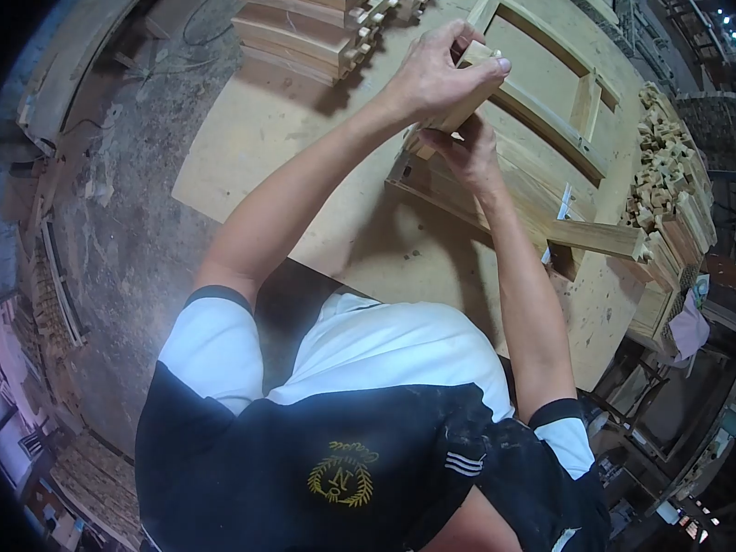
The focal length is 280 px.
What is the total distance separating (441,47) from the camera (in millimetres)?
187

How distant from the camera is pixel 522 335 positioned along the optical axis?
0.32 metres

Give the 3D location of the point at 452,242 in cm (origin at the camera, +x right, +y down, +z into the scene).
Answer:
(15.7, -6.3, 50.9)

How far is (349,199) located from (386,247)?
0.353 feet

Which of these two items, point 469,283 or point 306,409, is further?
point 469,283

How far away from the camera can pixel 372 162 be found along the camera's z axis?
18.61 inches

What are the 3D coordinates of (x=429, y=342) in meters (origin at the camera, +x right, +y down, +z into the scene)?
(0.067, 0.073, 0.301)

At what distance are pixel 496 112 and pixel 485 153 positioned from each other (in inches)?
9.84

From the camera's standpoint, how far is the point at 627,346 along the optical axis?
1305 millimetres

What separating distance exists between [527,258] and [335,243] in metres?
0.31

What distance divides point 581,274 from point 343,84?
66.9 cm

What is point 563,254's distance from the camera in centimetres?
47.7

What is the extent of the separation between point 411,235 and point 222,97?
0.47 m

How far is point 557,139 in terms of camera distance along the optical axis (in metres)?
0.45

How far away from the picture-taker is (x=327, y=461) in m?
0.16

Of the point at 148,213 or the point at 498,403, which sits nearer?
the point at 498,403

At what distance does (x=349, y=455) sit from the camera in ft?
0.52

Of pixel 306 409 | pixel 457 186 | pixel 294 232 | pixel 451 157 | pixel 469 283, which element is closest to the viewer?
pixel 306 409

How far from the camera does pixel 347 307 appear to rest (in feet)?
1.67

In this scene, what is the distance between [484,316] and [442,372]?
0.32 meters

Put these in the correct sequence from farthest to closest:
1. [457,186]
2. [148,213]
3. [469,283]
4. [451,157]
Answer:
[148,213] > [469,283] > [457,186] > [451,157]

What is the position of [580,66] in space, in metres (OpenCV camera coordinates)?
(0.523, -0.544, 0.409)

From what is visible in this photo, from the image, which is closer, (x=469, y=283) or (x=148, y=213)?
(x=469, y=283)
